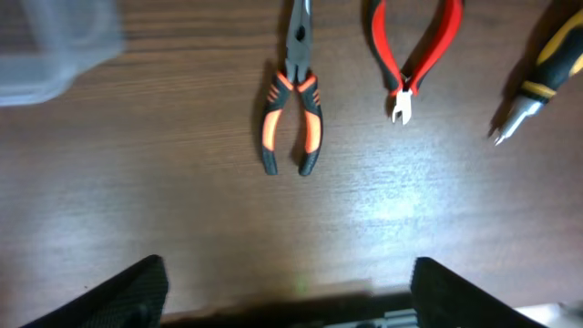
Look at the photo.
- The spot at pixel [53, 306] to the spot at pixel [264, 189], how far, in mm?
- Estimated: 301 mm.
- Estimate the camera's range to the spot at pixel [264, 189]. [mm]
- Depth: 295 mm.
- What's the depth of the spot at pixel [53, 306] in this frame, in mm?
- Somewhere near 350 mm.
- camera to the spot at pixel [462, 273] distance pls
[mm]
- Depth: 372 mm.
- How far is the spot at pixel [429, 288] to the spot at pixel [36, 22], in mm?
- Just about 297 mm.
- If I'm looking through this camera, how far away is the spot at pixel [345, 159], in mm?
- Estimated at 287 mm.
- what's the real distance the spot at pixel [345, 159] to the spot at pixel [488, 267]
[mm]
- Best guess: 253 mm.
